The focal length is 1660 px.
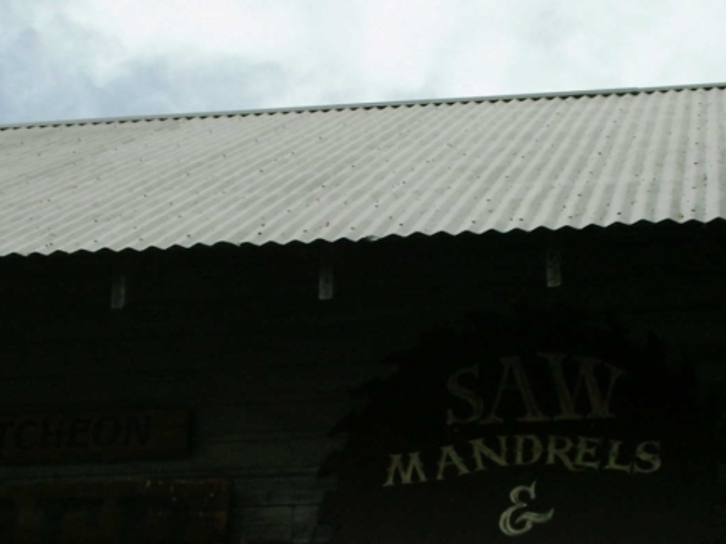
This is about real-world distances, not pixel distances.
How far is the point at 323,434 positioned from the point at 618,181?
2145 mm

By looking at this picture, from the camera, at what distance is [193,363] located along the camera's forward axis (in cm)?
847

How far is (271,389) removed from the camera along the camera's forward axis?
831 cm

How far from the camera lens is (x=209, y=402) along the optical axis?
27.4 feet

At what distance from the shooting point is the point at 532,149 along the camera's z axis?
1093 centimetres

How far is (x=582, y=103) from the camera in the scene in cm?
1405

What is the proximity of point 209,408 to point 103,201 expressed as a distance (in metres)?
2.27

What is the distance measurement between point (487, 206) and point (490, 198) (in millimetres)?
319

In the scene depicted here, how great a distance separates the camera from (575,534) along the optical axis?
7.44 meters

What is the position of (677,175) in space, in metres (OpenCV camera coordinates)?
(1.64, -0.50, 8.89)

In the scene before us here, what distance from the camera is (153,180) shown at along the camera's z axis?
434 inches

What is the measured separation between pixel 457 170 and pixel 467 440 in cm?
273

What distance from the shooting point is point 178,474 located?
8.11 m

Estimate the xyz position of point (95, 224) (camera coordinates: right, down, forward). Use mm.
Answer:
(-1468, -263, 9090)

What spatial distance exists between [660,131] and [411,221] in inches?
148

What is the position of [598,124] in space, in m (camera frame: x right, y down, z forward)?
(1.69, -1.05, 12.21)

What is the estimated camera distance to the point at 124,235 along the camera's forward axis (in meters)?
8.51

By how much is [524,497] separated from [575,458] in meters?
0.30
